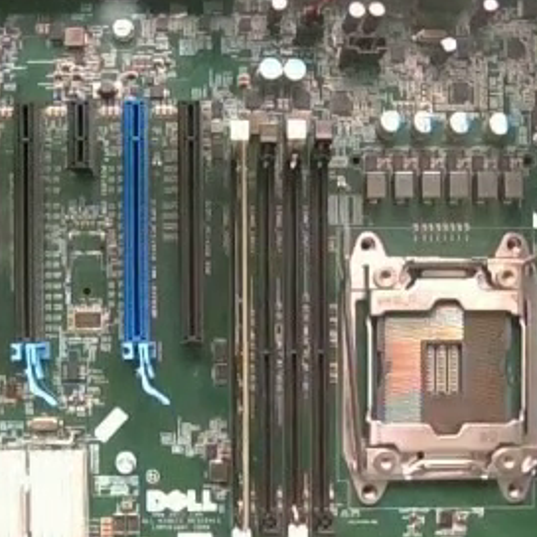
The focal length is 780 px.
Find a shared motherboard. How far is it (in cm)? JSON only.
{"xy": [283, 342], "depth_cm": 29.5}
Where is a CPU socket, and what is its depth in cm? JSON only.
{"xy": [445, 332], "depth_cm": 29.4}
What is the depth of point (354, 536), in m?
0.30
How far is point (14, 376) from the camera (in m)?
0.30
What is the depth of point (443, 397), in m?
0.29
